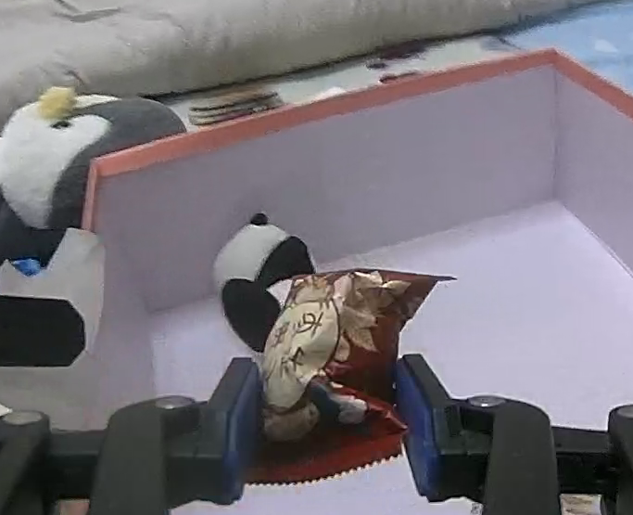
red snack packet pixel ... column 331, row 350
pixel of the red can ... not in this picture
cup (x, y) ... not visible
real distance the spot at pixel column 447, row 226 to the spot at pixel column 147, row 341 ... 0.220 metres
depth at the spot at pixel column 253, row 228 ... 0.423 metres
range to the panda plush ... 0.399 metres
